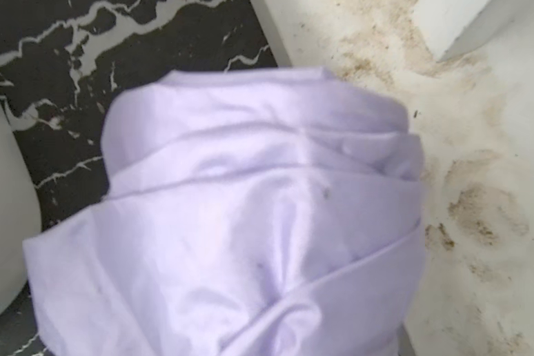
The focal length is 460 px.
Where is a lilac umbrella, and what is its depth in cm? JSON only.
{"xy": [223, 290], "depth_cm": 7.2}
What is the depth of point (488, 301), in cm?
18.2
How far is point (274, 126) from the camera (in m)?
0.075
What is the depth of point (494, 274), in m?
0.185
